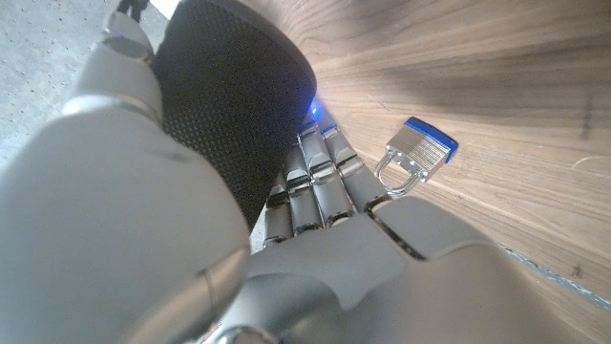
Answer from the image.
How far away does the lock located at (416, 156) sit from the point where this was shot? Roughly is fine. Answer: The z-distance from the camera to the lock located at (416, 156) is 20 centimetres.
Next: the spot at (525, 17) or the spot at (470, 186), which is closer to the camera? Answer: Of the spot at (525, 17) and the spot at (470, 186), the lower depth value goes to the spot at (525, 17).
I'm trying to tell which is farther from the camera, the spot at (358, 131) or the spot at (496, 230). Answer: Of the spot at (358, 131) and the spot at (496, 230), the one sitting further away is the spot at (358, 131).
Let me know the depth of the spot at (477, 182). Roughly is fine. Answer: The spot at (477, 182) is at a depth of 21 centimetres.
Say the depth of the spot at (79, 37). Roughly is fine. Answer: The camera is separated from the spot at (79, 37) by 62 centimetres.
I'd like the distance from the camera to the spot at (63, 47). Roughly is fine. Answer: The distance from the camera to the spot at (63, 47) is 62 centimetres.
